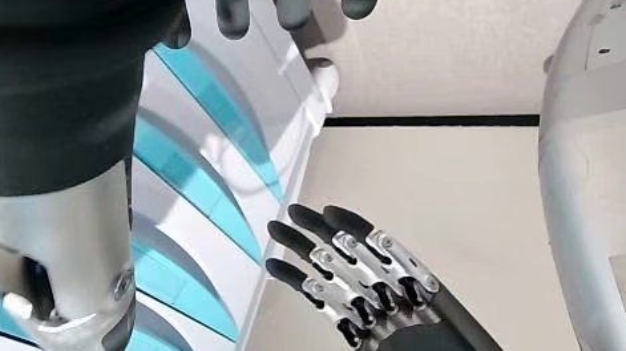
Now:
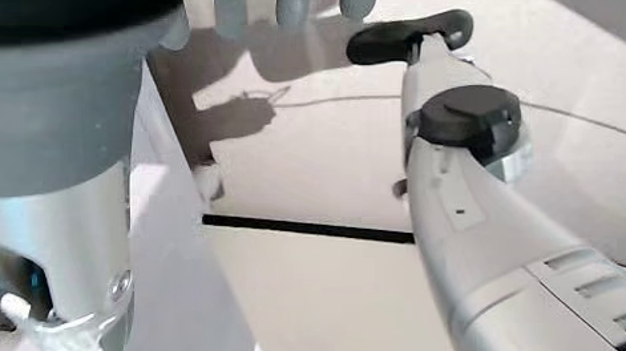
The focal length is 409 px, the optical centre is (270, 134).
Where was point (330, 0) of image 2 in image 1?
out of view
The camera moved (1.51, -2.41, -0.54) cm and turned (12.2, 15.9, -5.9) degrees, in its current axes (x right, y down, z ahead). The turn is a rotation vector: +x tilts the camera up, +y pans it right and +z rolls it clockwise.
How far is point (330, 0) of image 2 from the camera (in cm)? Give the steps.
Match in image 1: out of view, so can't triangulate
Estimated depth ≈ 73.8 cm
